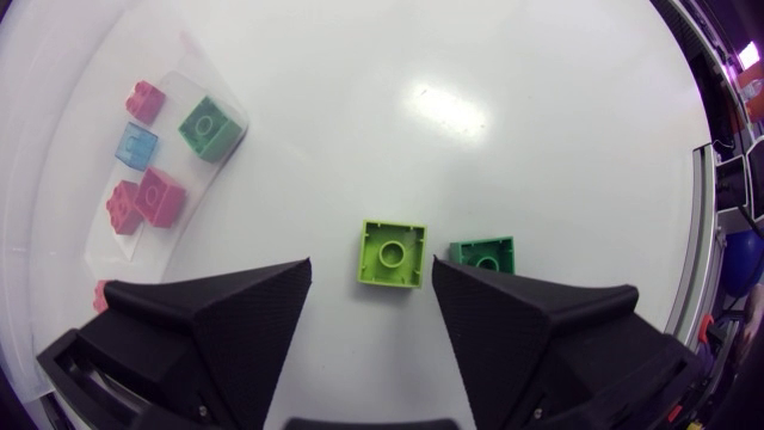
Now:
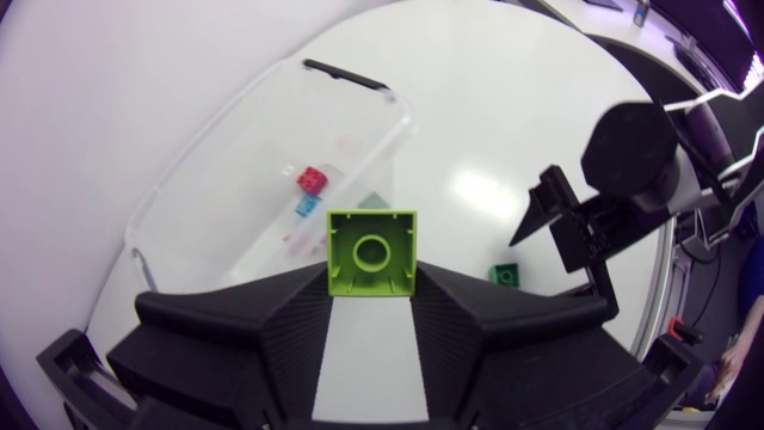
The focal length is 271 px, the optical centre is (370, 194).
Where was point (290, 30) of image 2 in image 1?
out of view
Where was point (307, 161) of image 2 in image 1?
[137, 76]
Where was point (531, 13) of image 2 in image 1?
out of view
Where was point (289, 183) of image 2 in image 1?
[114, 115]
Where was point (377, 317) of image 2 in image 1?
hidden
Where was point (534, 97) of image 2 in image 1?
out of view
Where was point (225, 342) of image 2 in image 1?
on the gripper
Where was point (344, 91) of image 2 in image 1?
out of view
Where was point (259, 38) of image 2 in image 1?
out of view
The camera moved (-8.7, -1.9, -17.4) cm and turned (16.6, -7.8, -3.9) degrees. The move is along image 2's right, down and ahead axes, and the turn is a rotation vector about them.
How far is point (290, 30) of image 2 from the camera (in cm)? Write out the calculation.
In image 1: out of view, so can't triangulate
Depth ≈ 56.0 cm
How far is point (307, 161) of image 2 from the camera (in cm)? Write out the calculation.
In image 1: (137, 76)
Lens distortion: too large to triangulate
Depth ≈ 37.4 cm
